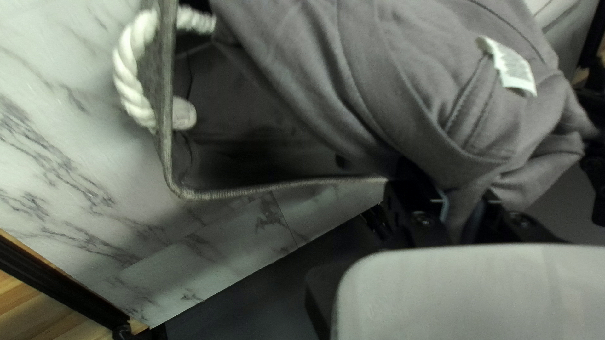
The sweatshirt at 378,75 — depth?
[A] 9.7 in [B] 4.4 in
B
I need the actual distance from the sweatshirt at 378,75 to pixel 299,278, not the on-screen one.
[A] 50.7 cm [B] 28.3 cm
A
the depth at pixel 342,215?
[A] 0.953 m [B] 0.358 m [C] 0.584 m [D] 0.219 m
C
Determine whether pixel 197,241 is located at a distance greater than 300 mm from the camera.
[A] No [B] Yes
B
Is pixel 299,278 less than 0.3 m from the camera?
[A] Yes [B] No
B
